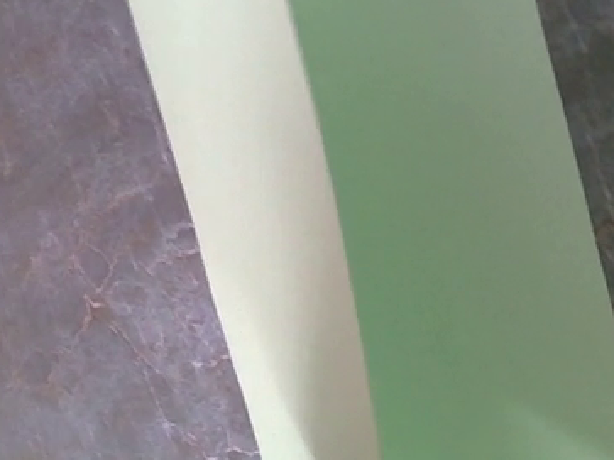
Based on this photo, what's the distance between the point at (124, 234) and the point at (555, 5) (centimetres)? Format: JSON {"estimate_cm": 14.3}
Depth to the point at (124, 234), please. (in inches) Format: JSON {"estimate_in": 7.7}
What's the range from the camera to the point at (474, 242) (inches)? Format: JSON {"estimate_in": 4.0}
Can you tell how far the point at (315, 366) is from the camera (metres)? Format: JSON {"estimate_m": 0.142}
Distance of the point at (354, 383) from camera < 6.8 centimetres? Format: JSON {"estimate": false}
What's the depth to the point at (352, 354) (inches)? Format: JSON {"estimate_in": 5.2}
